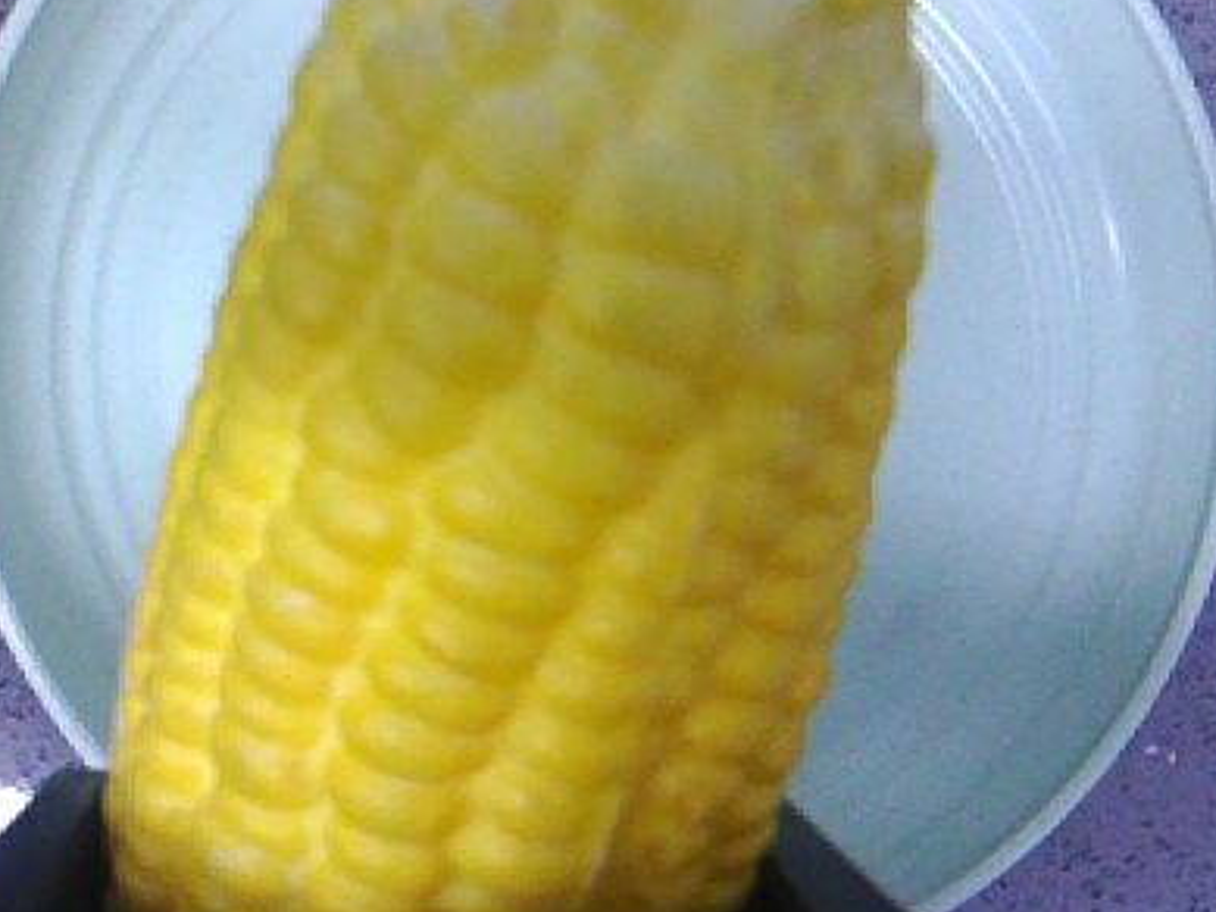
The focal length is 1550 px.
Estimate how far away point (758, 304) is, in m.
0.080
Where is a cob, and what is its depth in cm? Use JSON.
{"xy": [511, 551], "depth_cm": 8.4}
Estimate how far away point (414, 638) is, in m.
0.086
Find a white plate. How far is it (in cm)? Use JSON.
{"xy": [1058, 479], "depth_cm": 25.0}
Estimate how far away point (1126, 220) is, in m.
0.246
